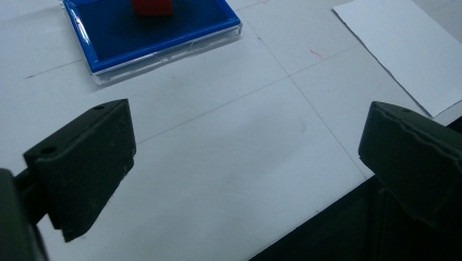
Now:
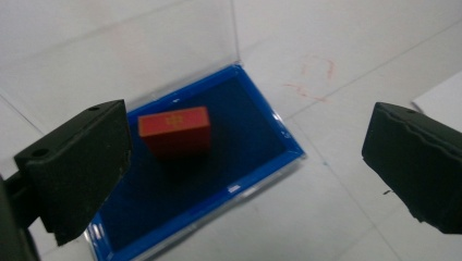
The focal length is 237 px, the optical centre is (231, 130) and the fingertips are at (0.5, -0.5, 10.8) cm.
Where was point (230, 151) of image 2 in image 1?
[186, 16]
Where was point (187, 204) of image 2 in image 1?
[153, 41]
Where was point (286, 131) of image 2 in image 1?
[227, 6]
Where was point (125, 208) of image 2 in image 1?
[109, 38]
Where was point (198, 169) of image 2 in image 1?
[163, 23]
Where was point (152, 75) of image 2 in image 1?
out of view
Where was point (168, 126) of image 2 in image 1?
out of view
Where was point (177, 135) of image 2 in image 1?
out of view
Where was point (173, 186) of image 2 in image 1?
[144, 31]
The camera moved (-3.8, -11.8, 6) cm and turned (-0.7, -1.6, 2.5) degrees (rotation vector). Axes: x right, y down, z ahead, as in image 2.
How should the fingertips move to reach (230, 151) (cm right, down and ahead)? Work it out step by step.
In image 1: (186, 16)
Lens distortion: small
Corrected for the turn = (186, 16) rotated by (0.7, 1.6, -2.5) degrees = (188, 15)
Parallax in y = 15 − 151 = -136 px
Pixels from centre = 15 − 130 = -115 px
Depth = (focal length × move down − pixels from centre × move ahead) / parallax = (237 × (-11.8) − (-115) × 6) / (-136) = (-2796.6 − (-690)) / (-136) = -2106.6 / (-136) = 15.5 cm
Right of the camera = (x − centre x) × depth / focal length = (230 − 231) × 15.5 / 237 = -0.1 cm
Down from the camera = (y − centre y) × depth / focal length = (151 − 130) × 15.5 / 237 = 1.4 cm
From the fingertips = (right, down, depth) − fingertips = (-0.1, 1.4, 15.5) − (0.5, -0.5, 10.8) = (-0.6, 1.9, 4.7) cm
If I closed now, would that point be between the fingertips? no
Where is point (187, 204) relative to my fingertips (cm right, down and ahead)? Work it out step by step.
In image 1: (153, 41)
Lens distortion: small
Corrected for the turn = (153, 41) rotated by (0.7, 1.6, -2.5) degrees = (156, 42)
Parallax in y = 42 − 204 = -162 px
Pixels from centre = 42 − 130 = -88 px
Depth = (focal length × move down − pixels from centre × move ahead) / parallax = (237 × (-11.8) − (-88) × 6) / (-162) = (-2796.6 − (-528)) / (-162) = -2268.6 / (-162) = 14.0 cm
Right of the camera = (x − centre x) × depth / focal length = (187 − 231) × 14.0 / 237 = -2.6 cm
Down from the camera = (y − centre y) × depth / focal length = (204 − 130) × 14.0 / 237 = 4.4 cm
From the fingertips = (right, down, depth) − fingertips = (-2.6, 4.4, 14.0) − (0.5, -0.5, 10.8) = (-3.1, 4.9, 3.2) cm
If I closed now, would that point be between the fingertips? no
